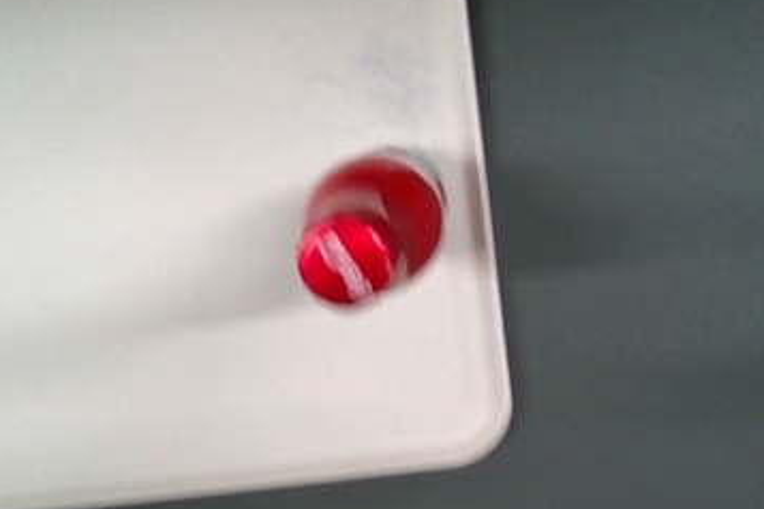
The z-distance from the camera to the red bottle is 234 mm.
